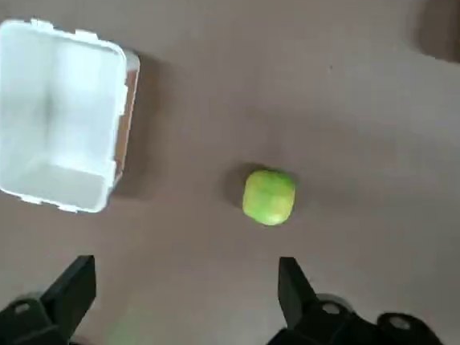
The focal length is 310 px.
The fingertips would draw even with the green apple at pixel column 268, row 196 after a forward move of 28.3 cm.
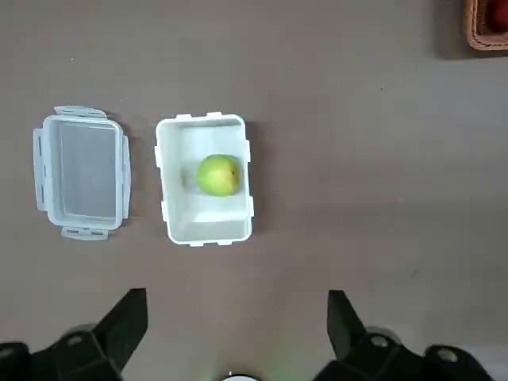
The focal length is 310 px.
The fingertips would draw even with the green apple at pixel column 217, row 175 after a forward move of 41.4 cm.
